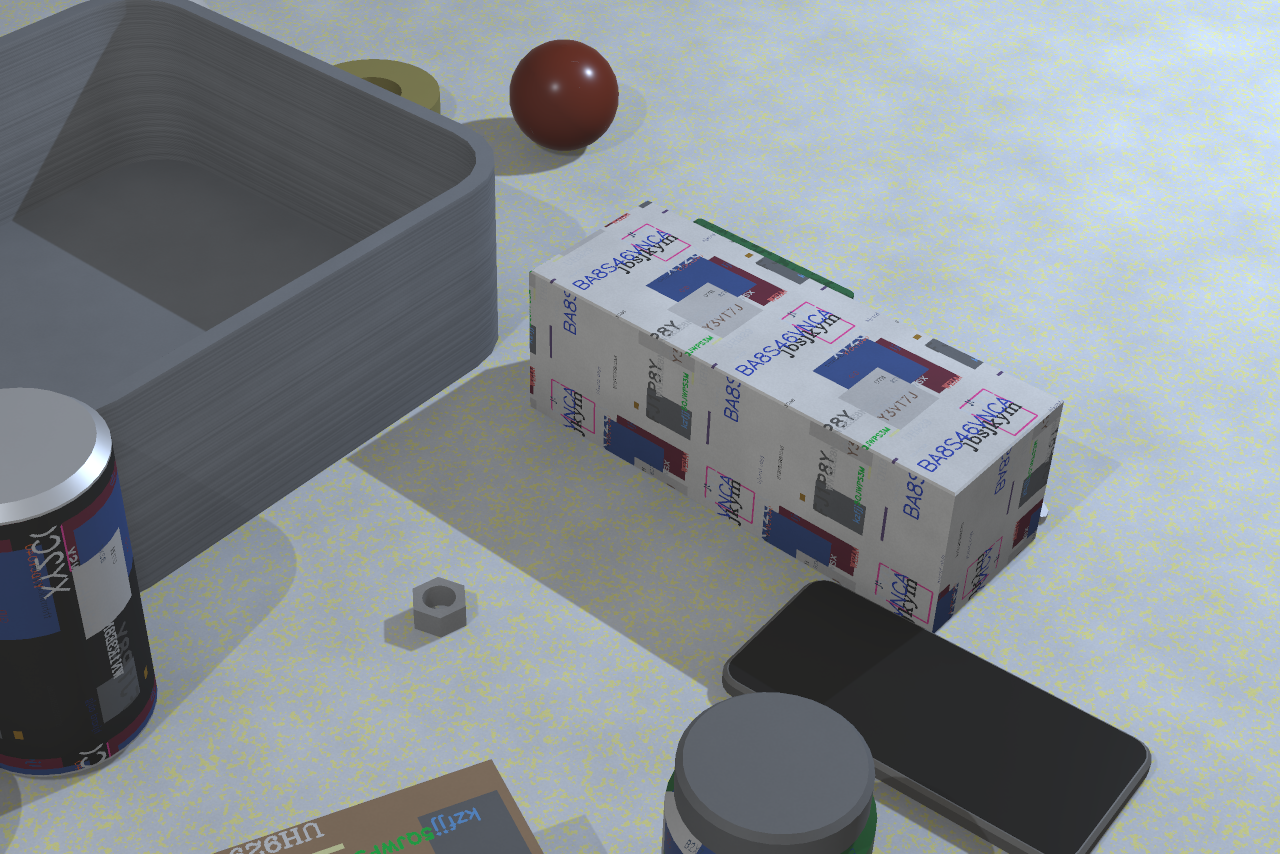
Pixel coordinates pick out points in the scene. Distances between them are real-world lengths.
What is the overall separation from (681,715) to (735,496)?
0.106 m

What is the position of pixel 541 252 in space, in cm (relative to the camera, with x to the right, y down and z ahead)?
(-4.7, -8.2, 91.8)

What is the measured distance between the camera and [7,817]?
647 millimetres

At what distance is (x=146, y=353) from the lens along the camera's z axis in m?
0.843

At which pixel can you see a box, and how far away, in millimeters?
(792,410), 717 millimeters

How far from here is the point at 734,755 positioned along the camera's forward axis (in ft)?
1.786

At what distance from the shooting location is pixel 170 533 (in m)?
0.731

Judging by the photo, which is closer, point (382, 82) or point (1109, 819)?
point (1109, 819)

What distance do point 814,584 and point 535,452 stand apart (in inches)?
5.43

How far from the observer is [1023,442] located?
0.711m

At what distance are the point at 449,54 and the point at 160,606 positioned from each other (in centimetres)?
44.2

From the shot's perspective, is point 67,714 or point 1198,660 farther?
point 1198,660

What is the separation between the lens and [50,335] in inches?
33.52

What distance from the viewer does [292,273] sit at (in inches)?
35.19

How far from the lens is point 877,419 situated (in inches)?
28.07

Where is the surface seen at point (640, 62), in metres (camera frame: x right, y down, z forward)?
(0.000, -0.200, 1.066)

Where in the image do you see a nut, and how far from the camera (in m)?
[437,597], 0.728 m

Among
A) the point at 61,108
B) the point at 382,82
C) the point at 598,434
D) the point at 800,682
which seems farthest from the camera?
the point at 382,82

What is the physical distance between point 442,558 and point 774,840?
0.262 m
